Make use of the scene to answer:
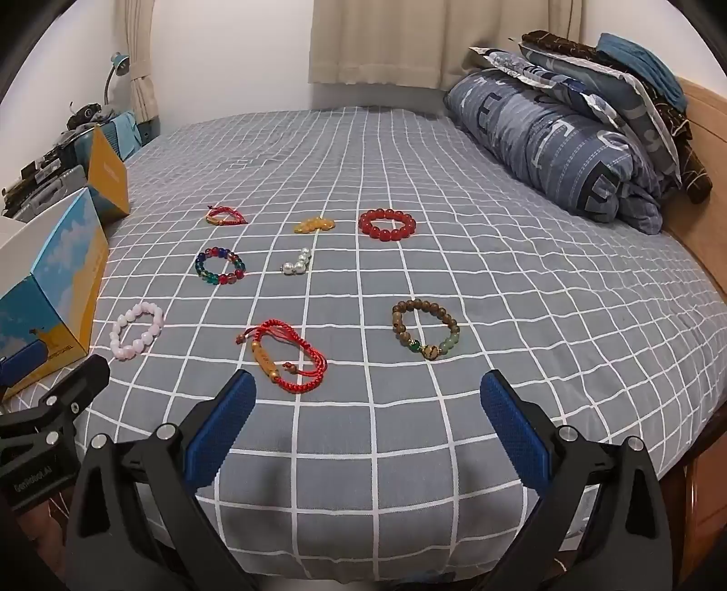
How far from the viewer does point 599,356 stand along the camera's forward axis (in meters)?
0.207

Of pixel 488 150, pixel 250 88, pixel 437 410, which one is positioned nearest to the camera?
pixel 437 410

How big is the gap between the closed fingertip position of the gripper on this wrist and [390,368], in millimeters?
77

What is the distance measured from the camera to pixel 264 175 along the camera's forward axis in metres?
0.526

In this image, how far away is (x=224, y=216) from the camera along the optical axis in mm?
370

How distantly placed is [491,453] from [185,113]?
158.5cm

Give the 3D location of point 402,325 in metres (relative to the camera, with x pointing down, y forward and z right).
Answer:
(0.024, 0.226, 0.026)

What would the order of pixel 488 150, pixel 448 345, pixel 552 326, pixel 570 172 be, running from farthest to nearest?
pixel 488 150
pixel 570 172
pixel 552 326
pixel 448 345

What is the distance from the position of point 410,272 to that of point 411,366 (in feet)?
0.366

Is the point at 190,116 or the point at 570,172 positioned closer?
the point at 570,172

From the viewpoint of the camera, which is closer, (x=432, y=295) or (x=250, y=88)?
(x=432, y=295)

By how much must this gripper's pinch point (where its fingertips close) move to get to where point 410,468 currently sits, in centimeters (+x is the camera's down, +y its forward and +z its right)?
(6.6, 1.3, 2.2)

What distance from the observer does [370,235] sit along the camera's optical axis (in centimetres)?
33.6

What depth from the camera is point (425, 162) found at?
2.117ft

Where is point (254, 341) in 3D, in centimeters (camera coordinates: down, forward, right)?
(3.6, 20.5, -9.2)

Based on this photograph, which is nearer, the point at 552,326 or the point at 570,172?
the point at 552,326

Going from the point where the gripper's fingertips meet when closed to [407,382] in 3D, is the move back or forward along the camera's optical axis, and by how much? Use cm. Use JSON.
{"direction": "forward", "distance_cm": 6.4}

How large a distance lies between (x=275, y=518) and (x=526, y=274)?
0.336 m

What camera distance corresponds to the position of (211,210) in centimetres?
39.5

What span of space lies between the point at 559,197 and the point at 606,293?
333 mm

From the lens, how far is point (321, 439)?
0.153m

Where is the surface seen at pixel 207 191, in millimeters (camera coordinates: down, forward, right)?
(-211, 468, -330)

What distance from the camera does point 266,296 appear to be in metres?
0.250

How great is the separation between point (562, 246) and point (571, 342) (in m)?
0.188

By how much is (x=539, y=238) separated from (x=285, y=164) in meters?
0.558

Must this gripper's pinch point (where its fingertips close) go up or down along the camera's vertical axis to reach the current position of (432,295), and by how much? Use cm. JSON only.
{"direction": "up", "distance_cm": 3.7}

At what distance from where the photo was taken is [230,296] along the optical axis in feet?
0.810
